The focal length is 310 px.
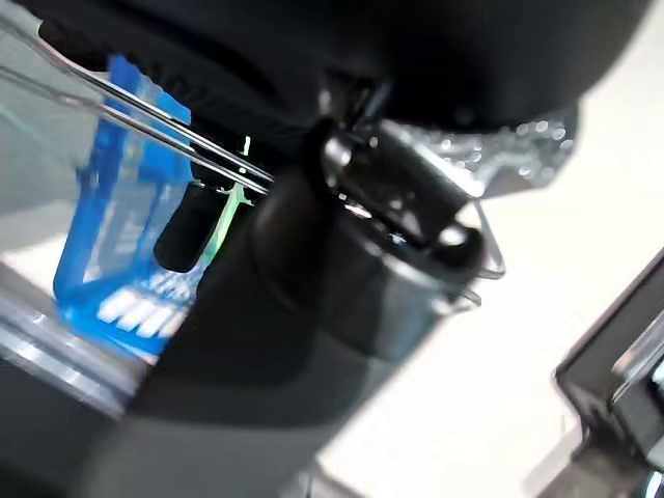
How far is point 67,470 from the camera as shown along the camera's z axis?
390 mm

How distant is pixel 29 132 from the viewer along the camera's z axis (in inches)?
16.08

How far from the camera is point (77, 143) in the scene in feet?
1.396

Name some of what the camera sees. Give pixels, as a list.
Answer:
- blue basket (125,250)

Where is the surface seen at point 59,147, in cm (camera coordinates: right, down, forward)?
(-37.2, -15.6, 42.2)

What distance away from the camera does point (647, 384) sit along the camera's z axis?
0.679 m

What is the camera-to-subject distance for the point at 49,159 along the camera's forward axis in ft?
1.384

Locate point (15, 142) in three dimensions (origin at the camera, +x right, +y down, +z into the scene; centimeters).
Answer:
(-42.3, -15.9, 40.7)

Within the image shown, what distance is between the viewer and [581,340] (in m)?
0.782

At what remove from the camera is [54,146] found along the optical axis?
1.378 ft

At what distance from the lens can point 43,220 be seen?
0.439 m
